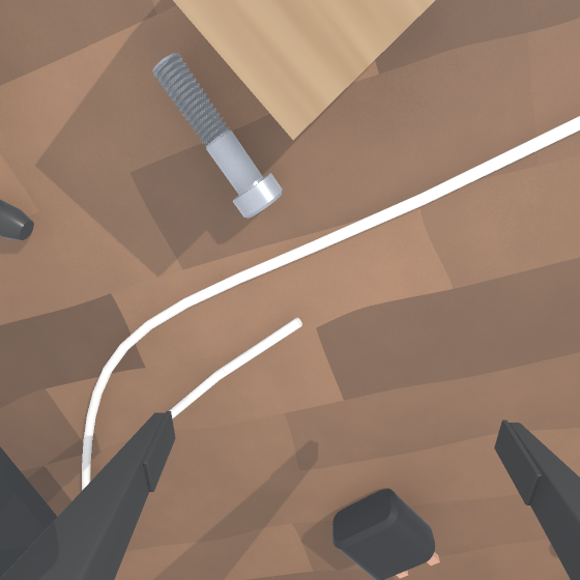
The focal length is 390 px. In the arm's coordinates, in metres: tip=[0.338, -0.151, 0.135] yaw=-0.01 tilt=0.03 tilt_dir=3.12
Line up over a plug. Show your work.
Plug: pixel (383, 535)
Where the gripper would land: (329, 329)
Error right in the image ~ 0.033 m
Error up in the image ~ -0.113 m
Image right, in the arm's axes = (cos(yaw), sin(yaw)) = (cos(-0.01), sin(-0.01)) = (1.000, -0.010)
Image up, in the arm's axes = (-sin(yaw), cos(yaw)) = (0.010, 1.000)
Move = error right * image right + error up * image up = 0.033 * (1.000, -0.010) + (-0.113) * (0.010, 1.000) = (0.032, -0.113) m
New position = tip + move = (0.338, -0.151) + (0.032, -0.113) = (0.370, -0.264) m
Length of the move = sqrt(0.032**2 + (-0.113)**2) = 0.117 m
Lined up already (within 0.02 m)? 0.117 >= 0.02, so no
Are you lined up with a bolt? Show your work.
Bolt: pixel (216, 137)
Where the gripper would land: (329, 329)
Error right in the image ~ -0.044 m
Error up in the image ~ 0.087 m
Image right, in the arm's axes = (cos(yaw), sin(yaw)) = (cos(-0.01), sin(-0.01)) = (1.000, -0.010)
Image up, in the arm's axes = (-sin(yaw), cos(yaw)) = (0.010, 1.000)
Move = error right * image right + error up * image up = -0.044 * (1.000, -0.010) + 0.087 * (0.010, 1.000) = (-0.043, 0.087) m
New position = tip + move = (0.338, -0.151) + (-0.043, 0.087) = (0.295, -0.064) m
Length of the move = sqrt((-0.043)**2 + 0.087**2) = 0.097 m
Lined up (within 0.02 m)? 0.097 >= 0.02, so no
